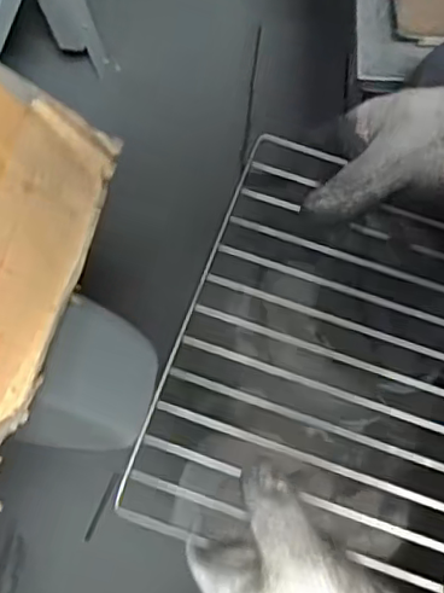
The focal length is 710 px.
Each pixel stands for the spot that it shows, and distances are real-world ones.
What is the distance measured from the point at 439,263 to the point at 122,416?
0.210m

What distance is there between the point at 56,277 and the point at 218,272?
0.143 metres

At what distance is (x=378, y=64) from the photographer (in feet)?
2.082

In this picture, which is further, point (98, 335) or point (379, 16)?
point (379, 16)

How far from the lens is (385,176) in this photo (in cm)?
40.1

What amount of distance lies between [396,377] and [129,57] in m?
0.952

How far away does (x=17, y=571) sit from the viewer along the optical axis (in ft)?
3.128

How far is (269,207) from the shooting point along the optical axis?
44.5 centimetres

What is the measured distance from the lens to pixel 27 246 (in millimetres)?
300

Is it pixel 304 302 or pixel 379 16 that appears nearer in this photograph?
pixel 304 302

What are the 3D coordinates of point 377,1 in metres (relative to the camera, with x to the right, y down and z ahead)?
(0.147, -0.279, 0.655)

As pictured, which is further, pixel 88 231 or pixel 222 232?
pixel 222 232

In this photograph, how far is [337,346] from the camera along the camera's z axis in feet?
1.384

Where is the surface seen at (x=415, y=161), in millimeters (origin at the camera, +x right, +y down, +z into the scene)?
(108, -76, 390)

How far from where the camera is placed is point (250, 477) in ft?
1.273

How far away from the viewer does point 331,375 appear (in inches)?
16.45

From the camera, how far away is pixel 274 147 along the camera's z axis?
1.486ft

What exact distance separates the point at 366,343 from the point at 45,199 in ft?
0.685

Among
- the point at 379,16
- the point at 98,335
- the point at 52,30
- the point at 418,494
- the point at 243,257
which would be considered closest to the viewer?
the point at 98,335

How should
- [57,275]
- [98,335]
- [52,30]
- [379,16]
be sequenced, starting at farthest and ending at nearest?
[52,30] > [379,16] > [98,335] > [57,275]

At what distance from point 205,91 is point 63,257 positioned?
1011mm

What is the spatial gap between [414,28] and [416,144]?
30.3 cm

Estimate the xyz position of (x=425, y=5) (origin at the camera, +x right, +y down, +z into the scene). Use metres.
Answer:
(0.190, -0.272, 0.642)
